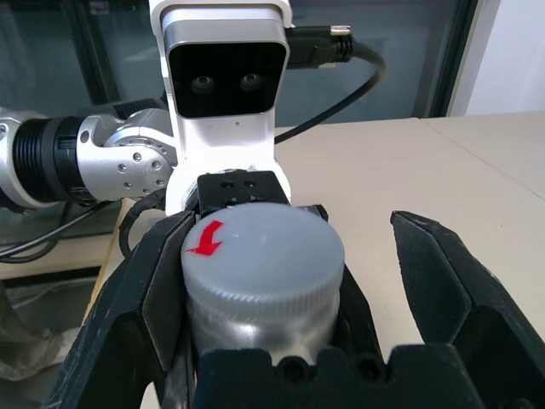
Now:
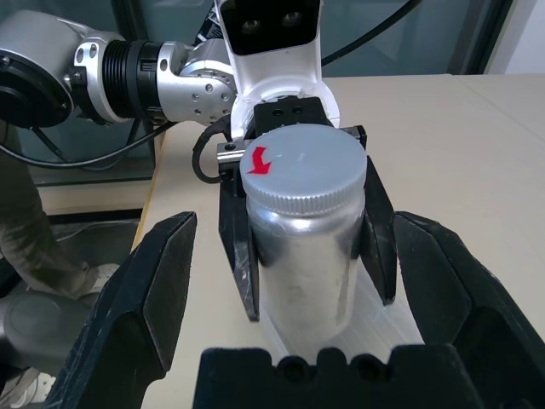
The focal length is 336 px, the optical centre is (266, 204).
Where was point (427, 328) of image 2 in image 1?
on the gripper
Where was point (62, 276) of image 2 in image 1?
[20, 348]
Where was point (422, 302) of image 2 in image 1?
on the gripper
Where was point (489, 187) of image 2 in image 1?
[465, 237]
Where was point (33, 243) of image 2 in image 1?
out of view
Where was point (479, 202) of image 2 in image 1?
hidden
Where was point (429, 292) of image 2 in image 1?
on the gripper
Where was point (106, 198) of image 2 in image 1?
[73, 256]
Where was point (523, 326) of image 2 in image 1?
on the gripper
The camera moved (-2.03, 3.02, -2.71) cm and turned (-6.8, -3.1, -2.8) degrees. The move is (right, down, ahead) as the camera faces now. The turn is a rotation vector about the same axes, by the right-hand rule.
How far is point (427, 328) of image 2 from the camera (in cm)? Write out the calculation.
In image 1: it moves with the camera, so can't triangulate
Depth by eye: about 9.6 cm
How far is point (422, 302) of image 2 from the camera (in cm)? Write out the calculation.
In image 1: it moves with the camera, so can't triangulate
Depth by eye: about 10.0 cm
